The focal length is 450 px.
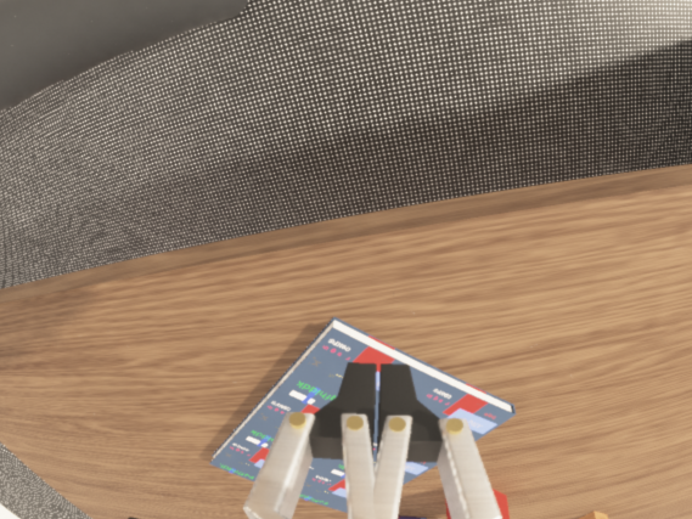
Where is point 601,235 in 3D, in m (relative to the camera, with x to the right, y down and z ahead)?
(0.149, -0.014, 0.234)

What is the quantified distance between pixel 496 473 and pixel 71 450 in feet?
1.68

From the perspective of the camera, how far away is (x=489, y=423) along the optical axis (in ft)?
1.08

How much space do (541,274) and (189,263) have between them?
0.22m

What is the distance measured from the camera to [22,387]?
397 millimetres

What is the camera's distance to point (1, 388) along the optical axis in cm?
41.0

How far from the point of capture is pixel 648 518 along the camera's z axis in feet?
1.63

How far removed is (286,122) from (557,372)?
2.342 ft

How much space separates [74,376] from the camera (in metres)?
0.36

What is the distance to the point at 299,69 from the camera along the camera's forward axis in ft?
2.60

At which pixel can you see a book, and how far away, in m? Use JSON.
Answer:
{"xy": [322, 384], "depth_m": 0.312}

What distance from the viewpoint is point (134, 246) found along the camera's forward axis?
3.510 ft

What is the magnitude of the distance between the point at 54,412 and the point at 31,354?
4.10 inches

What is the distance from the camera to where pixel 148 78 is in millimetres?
817

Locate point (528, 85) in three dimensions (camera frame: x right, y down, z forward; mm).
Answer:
(344, -333, 764)
